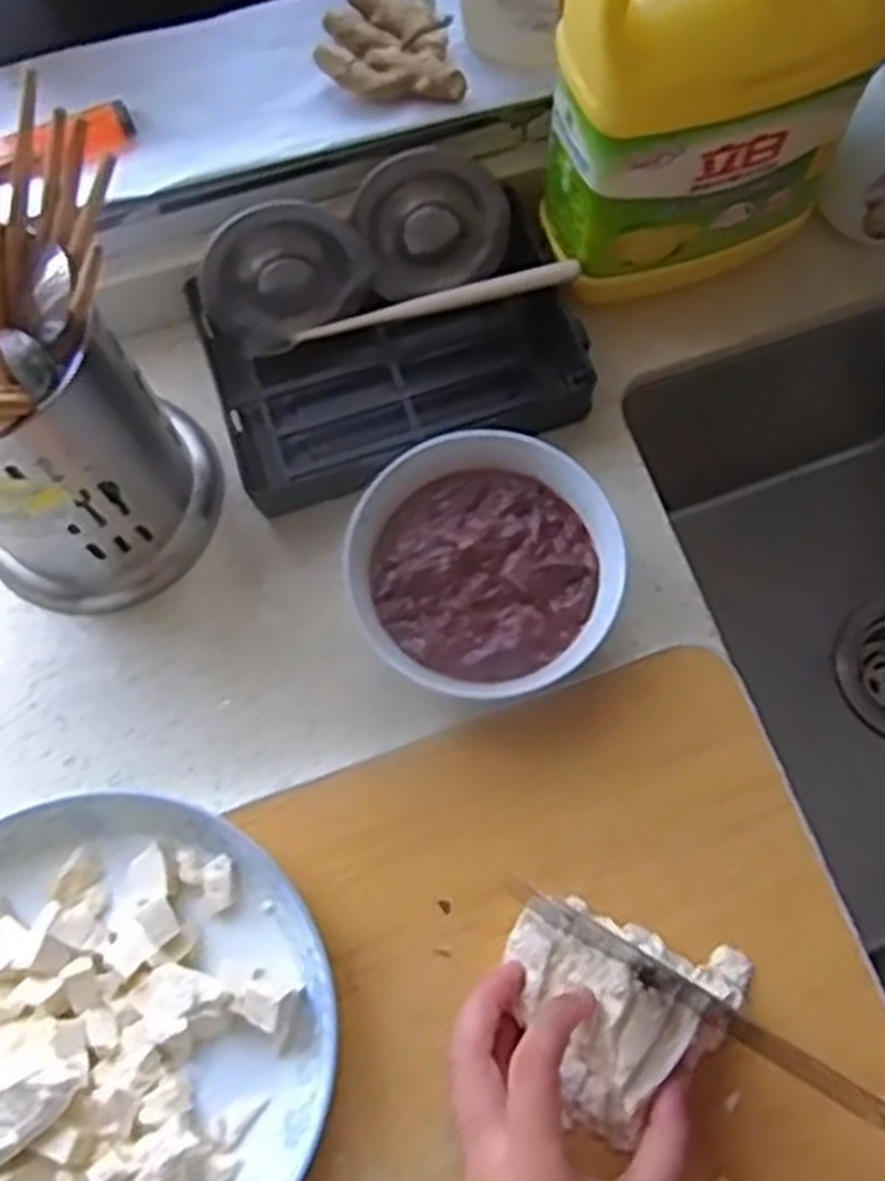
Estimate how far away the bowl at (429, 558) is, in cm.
50.2
